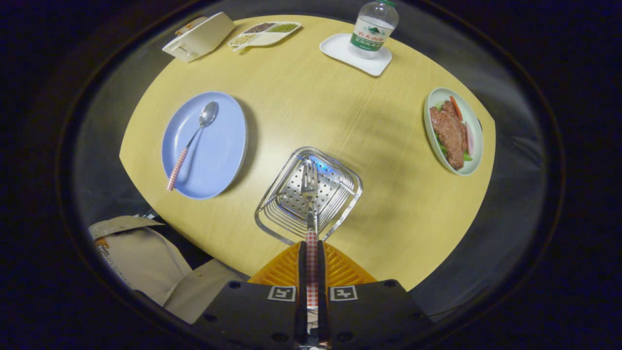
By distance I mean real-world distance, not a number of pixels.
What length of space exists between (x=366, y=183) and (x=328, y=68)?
256 millimetres

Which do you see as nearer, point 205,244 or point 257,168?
point 257,168

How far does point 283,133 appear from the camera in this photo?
244 mm

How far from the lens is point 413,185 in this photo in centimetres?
25.5

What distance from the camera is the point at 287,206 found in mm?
247

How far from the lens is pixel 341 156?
24.9cm

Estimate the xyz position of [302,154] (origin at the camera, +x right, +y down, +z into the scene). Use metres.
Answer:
(-0.019, -0.045, 0.236)

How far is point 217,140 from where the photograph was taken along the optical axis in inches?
9.37

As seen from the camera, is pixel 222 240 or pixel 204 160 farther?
pixel 222 240

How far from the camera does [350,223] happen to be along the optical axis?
0.867 ft

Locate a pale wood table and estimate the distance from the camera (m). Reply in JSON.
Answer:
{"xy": [302, 107], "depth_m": 0.237}

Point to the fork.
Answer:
(310, 194)

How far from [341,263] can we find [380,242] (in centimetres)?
21.1

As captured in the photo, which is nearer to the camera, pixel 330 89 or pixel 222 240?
pixel 330 89

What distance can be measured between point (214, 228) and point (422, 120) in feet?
1.590

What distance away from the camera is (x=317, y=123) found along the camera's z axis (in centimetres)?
24.2

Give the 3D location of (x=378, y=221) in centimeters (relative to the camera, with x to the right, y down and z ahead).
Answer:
(11.6, 8.5, 26.4)

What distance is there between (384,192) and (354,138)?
0.118m

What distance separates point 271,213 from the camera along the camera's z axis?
256mm
